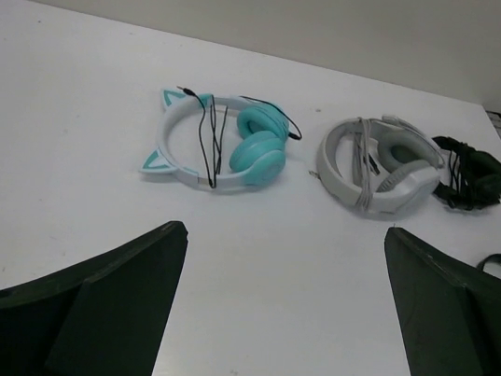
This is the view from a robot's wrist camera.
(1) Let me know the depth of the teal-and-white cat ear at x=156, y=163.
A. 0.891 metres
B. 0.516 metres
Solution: B
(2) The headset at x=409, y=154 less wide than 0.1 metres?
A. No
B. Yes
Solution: A
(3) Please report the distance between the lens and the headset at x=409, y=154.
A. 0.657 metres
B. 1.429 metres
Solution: A
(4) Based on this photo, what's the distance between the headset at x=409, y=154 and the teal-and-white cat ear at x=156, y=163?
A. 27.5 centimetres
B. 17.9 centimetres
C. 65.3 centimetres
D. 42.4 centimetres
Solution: D
